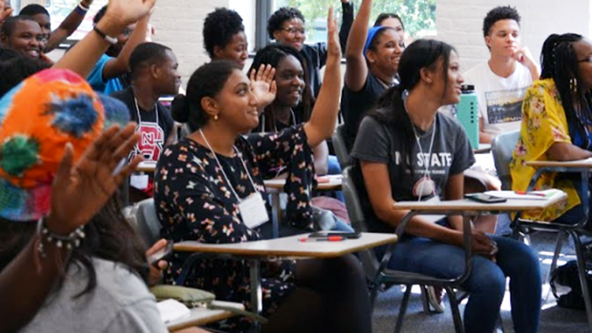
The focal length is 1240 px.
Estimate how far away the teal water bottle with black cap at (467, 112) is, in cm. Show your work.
Opposite edges: (465, 84), (473, 149)
Physical size across the view ≈ 30.0 cm
Size in pixels = √((473 - 465)² + (149 - 84)²) = 65 px
Distance from the camera = focal length × physical size / size in pixels = 1240 × 30.0 / 65 = 572.3 cm
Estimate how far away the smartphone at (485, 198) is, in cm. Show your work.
Opposite edges: (464, 196), (506, 200)
Physical size across the view ≈ 13.6 cm
Size in pixels = √((506 - 464)² + (200 - 196)²) = 42 px
Distance from the camera = focal length × physical size / size in pixels = 1240 × 13.6 / 42 = 401.5 cm
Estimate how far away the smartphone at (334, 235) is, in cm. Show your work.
Opposite edges: (308, 235), (360, 235)
Physical size across the view ≈ 14.6 cm
Size in pixels = 360 - 308 = 52 px
Distance from the camera = focal length × physical size / size in pixels = 1240 × 14.6 / 52 = 348.2 cm
